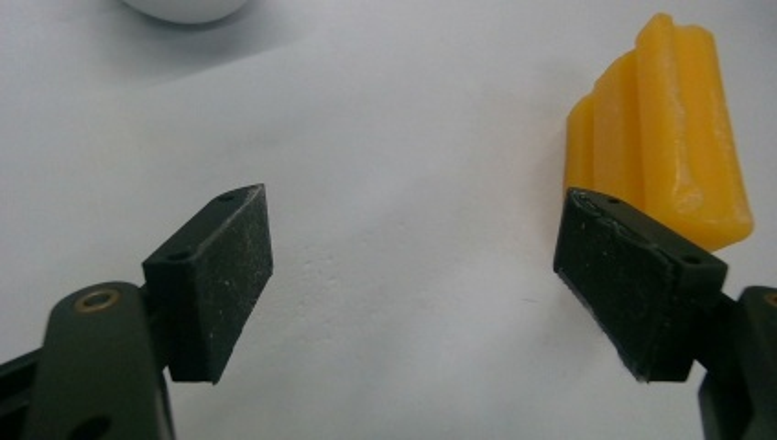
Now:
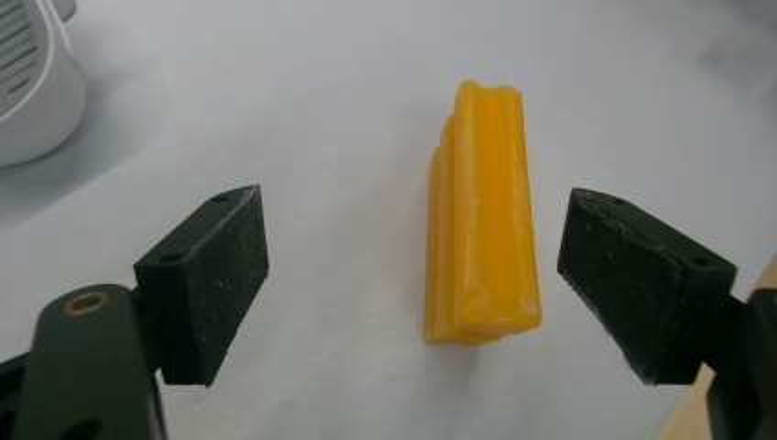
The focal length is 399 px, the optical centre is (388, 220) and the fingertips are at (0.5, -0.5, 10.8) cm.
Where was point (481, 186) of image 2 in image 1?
[682, 100]
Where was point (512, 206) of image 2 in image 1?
[713, 125]
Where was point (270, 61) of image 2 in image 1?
out of view
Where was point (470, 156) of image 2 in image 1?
[670, 73]
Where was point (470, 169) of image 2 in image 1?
[671, 83]
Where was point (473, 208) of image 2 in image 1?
[679, 116]
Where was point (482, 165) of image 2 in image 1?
[682, 84]
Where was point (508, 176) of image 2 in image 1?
[708, 100]
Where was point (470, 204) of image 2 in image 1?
[676, 112]
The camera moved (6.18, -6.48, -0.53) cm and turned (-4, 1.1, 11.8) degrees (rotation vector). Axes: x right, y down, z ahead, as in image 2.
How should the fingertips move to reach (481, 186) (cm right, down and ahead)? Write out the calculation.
In image 1: (682, 100)
Lens distortion: small
With the camera's turn undone = (682, 100) rotated by (4, -1.1, -11.8) degrees = (645, 13)
Parallax in y = 13 - 186 = -173 px
Pixels from centre = 13 - 220 = -207 px
Depth = (focal length × move down - pixels from centre × move ahead) / parallax = (399 × (-6.48) - (-207) × (-0.53)) / (-173) = (-2585.52 - 109.71) / (-173) = -2695.23 / (-173) = 15.6 cm
Right of the camera = (x - centre x) × depth / focal length = (481 - 388) × 15.6 / 399 = 3.6 cm
Down from the camera = (y - centre y) × depth / focal length = (186 - 220) × 15.6 / 399 = -1.3 cm
From the fingertips = (right, down, depth) - fingertips = (3.6, -1.3, 15.6) - (0.5, -0.5, 10.8) = (3.1, -0.8, 4.8) cm
If I closed now, would that point be between the fingertips? no
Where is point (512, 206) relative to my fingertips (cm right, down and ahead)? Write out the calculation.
In image 1: (713, 125)
Lens distortion: small
With the camera's turn undone = (713, 125) rotated by (4, -1.1, -11.8) degrees = (679, 32)
Parallax in y = 32 - 206 = -174 px
Pixels from centre = 32 - 220 = -188 px
Depth = (focal length × move down - pixels from centre × move ahead) / parallax = (399 × (-6.48) - (-188) × (-0.53)) / (-174) = (-2585.52 - 99.64) / (-174) = -2685.16 / (-174) = 15.4 cm
Right of the camera = (x - centre x) × depth / focal length = (512 - 388) × 15.4 / 399 = 4.8 cm
Down from the camera = (y - centre y) × depth / focal length = (206 - 220) × 15.4 / 399 = -0.5 cm
From the fingertips = (right, down, depth) - fingertips = (4.8, -0.5, 15.4) - (0.5, -0.5, 10.8) = (4.3, 0.0, 4.6) cm
If I closed now, would that point be between the fingertips? no
